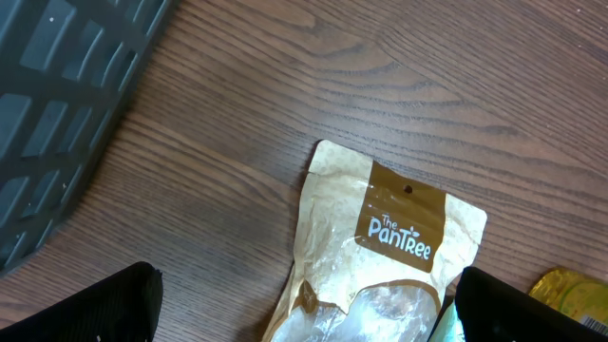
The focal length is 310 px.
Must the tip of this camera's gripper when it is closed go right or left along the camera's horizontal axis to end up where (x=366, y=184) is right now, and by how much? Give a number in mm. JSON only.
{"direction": "right", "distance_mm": 45}

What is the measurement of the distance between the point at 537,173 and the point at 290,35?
23.1cm

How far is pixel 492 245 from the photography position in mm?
257

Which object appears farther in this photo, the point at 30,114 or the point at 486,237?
the point at 486,237

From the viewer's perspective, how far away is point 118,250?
0.23m

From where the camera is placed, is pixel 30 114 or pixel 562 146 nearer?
pixel 30 114

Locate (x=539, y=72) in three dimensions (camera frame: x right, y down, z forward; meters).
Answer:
(0.191, -0.081, 0.249)

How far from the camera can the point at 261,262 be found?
240 mm

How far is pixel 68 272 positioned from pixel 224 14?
0.22m

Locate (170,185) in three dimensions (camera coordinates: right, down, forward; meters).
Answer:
(-0.100, 0.010, 0.229)

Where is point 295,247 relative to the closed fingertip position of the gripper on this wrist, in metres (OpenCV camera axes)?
(-0.006, 0.023, 0.135)

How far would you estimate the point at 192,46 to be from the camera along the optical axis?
22.2 centimetres

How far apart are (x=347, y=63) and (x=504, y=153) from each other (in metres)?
0.15

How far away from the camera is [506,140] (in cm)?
25.1

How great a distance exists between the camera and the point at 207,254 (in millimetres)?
235

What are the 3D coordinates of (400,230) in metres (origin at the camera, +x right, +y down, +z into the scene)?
(0.068, 0.041, 0.218)

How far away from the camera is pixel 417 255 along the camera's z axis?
22.0 cm

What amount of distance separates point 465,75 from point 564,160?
0.11 meters

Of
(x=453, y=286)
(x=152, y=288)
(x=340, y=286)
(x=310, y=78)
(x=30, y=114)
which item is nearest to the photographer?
(x=152, y=288)

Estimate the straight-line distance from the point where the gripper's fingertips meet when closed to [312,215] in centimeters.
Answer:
12.2

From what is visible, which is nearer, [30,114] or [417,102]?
[30,114]

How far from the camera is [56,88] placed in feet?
0.44

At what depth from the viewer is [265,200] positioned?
0.24 meters

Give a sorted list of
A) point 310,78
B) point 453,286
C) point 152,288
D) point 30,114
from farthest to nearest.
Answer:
1. point 453,286
2. point 310,78
3. point 30,114
4. point 152,288

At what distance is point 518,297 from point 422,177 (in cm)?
18.2

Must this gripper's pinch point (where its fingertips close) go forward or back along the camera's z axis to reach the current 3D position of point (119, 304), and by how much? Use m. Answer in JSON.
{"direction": "back", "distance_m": 0.018}

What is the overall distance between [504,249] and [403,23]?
0.669 ft
